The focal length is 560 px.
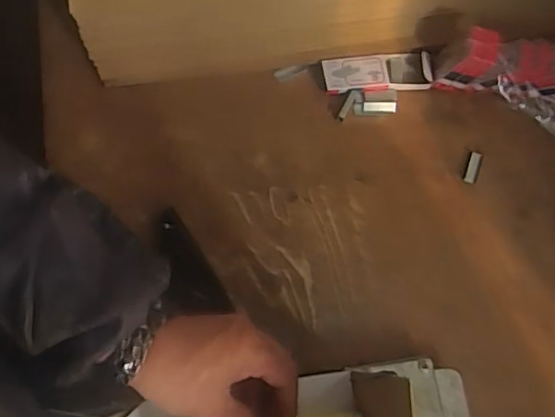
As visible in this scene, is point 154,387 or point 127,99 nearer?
point 154,387

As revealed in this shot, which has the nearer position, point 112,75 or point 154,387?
point 154,387

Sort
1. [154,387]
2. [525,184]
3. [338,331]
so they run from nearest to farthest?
[154,387] → [338,331] → [525,184]

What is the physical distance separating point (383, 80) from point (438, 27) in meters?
0.082

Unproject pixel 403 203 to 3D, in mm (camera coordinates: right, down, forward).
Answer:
(130, -5, 575)

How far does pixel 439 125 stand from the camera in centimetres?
59.7

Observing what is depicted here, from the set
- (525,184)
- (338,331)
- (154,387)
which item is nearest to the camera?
(154,387)

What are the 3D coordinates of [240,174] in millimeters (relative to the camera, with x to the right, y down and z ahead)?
(-38, -34, 570)

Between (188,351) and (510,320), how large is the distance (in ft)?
1.091

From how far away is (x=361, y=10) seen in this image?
57.6cm

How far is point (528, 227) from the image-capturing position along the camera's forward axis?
1.886ft

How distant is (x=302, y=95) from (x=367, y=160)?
9.8cm

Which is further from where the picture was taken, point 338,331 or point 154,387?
point 338,331

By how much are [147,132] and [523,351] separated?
42.6cm

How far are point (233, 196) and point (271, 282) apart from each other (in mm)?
96

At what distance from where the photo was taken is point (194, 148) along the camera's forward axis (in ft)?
1.863

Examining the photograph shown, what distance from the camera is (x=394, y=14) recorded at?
58.5 centimetres

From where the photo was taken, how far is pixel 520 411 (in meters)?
0.512

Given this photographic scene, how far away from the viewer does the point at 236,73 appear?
591 millimetres

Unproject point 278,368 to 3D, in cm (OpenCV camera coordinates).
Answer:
(0.1, 11.5, 39.9)

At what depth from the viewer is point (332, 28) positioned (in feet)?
1.927

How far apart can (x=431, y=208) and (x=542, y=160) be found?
0.444ft

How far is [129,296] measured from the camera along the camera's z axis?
0.344 m
